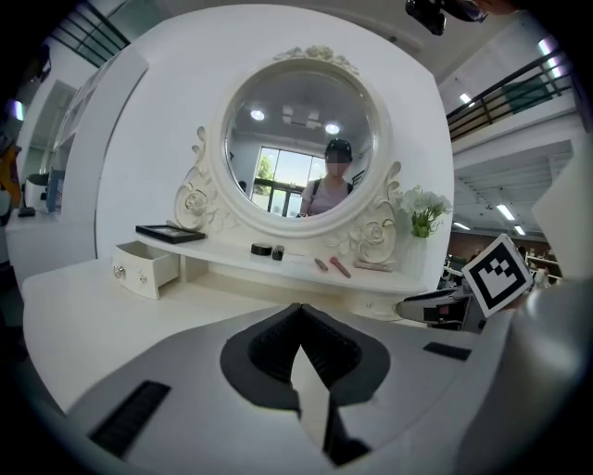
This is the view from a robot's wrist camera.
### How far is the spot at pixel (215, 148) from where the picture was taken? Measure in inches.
I'd estimate 12.4 in.

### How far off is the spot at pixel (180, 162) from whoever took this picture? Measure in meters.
Depth: 0.321 m.

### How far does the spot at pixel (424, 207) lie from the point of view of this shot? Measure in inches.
I'd estimate 11.5 in.

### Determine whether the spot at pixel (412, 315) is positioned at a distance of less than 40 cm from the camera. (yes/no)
Yes

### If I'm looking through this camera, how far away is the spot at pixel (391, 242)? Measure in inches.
Approximately 14.2 in.

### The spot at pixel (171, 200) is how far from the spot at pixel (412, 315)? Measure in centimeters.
I get 62.4 cm.

